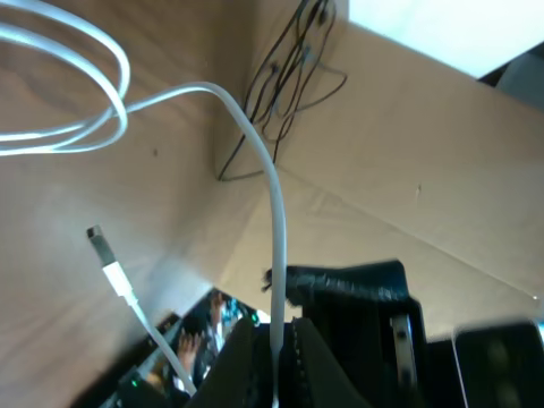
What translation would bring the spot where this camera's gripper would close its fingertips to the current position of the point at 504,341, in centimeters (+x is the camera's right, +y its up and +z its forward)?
(10.3, -2.7, 6.5)

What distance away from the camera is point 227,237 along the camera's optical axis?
86.7cm

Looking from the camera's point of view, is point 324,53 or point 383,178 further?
point 383,178

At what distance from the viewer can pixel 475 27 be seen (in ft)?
2.285

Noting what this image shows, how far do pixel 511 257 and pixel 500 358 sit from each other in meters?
0.871

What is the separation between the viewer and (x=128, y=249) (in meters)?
0.388

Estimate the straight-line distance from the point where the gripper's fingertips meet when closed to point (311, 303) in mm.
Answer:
117

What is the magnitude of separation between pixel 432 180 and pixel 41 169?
2.865 ft

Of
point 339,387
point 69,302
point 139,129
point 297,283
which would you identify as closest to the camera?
point 339,387

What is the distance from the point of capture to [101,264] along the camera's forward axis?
1.134 ft

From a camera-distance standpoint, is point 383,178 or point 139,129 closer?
point 139,129

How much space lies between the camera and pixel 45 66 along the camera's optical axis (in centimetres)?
18.6

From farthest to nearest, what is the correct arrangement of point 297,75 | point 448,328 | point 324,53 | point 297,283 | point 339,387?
point 448,328, point 324,53, point 297,75, point 297,283, point 339,387

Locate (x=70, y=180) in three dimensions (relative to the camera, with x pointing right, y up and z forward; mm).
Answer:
(-135, 16, 247)

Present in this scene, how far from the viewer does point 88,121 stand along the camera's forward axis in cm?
23.5

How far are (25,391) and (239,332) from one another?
0.354 m

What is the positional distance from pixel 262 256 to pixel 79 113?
823mm

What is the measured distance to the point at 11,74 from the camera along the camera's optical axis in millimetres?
171

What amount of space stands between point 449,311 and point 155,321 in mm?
717

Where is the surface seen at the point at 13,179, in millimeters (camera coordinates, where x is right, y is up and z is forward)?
(-142, 13, 201)

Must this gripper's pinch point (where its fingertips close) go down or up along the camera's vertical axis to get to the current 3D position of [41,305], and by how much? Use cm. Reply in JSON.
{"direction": "down", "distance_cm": 4.5}

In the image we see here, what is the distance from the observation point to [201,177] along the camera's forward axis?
488mm

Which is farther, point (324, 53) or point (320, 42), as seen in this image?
point (324, 53)

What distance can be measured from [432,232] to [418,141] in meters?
0.231

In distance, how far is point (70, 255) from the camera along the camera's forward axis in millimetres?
290

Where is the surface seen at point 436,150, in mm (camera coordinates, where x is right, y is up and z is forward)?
(405, 132, 900)

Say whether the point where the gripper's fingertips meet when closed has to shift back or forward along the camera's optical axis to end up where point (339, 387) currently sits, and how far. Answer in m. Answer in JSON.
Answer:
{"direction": "back", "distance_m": 0.035}
